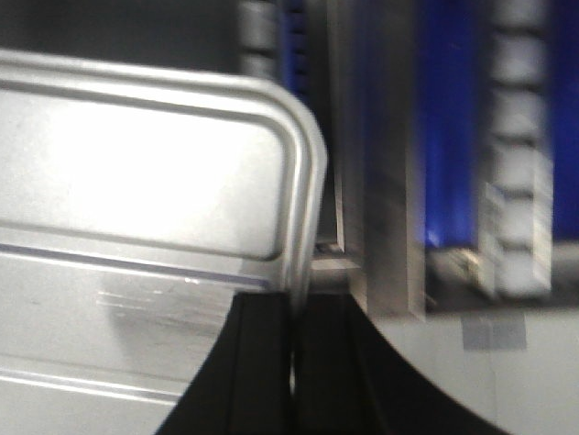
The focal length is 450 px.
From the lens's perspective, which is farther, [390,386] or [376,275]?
[376,275]

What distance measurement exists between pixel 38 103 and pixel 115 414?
10.7 centimetres

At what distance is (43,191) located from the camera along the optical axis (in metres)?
0.128

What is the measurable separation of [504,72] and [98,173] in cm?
25.7

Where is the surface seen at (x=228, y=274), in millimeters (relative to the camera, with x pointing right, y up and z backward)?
(-18, -17, -132)

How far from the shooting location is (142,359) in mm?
146

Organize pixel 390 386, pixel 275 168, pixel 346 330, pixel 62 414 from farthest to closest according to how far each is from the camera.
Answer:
pixel 62 414, pixel 275 168, pixel 346 330, pixel 390 386

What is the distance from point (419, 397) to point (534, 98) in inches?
10.70

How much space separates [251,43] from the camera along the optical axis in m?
0.297

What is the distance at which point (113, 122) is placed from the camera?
121mm

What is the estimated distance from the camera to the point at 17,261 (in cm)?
13.5

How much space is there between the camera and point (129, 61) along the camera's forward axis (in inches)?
12.43

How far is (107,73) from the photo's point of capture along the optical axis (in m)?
0.116

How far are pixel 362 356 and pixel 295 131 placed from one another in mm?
59

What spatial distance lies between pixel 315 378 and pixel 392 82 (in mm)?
227

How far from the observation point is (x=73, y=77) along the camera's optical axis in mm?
118

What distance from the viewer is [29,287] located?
0.138m

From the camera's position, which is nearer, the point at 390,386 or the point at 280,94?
the point at 390,386

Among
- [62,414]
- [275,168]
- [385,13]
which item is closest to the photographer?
[275,168]

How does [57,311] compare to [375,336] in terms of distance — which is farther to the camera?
[57,311]

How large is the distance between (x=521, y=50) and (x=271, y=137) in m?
0.235

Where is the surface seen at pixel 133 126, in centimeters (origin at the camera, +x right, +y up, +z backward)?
(-4.2, 2.4, -12.1)

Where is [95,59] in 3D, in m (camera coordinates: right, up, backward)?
(-0.135, 0.111, -0.315)
